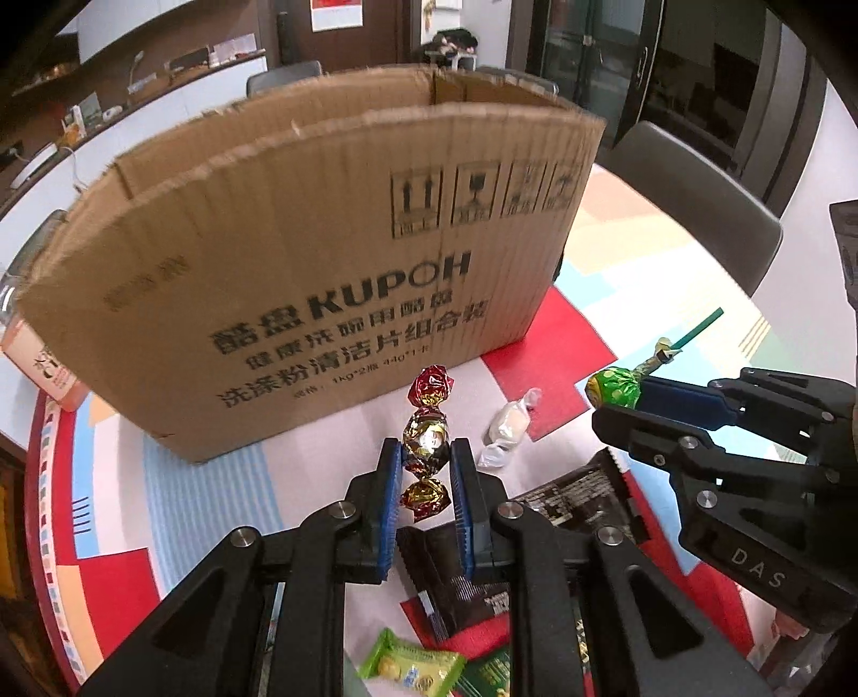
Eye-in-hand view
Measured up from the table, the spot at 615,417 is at 62 mm.
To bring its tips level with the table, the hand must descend 45 mm.
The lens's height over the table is 173 mm.
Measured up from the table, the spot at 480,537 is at 93 mm.
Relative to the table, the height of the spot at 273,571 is 97 mm.
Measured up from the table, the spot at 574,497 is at 16 mm.
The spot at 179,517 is 0 mm above the table.
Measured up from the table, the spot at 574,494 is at 16 mm.
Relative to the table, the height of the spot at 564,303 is 0 mm.
